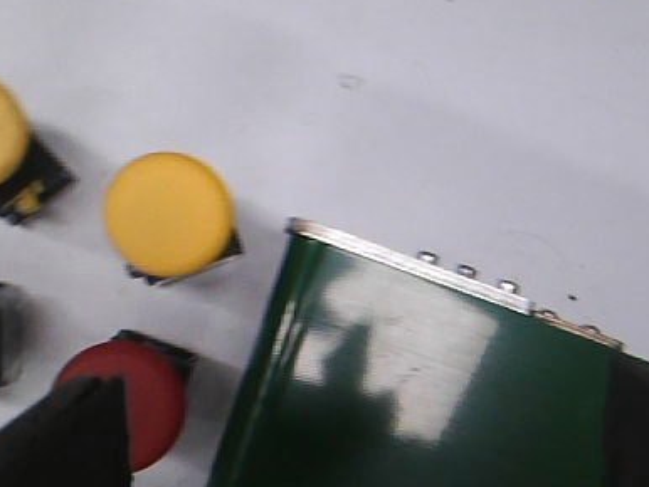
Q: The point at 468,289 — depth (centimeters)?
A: Its depth is about 26.0 cm.
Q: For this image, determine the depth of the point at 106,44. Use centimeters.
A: Approximately 32.9 cm.
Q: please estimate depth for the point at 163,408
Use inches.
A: It's about 9.6 in away.
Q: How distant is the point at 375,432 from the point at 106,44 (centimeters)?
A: It's about 18.6 cm.
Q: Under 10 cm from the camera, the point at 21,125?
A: no
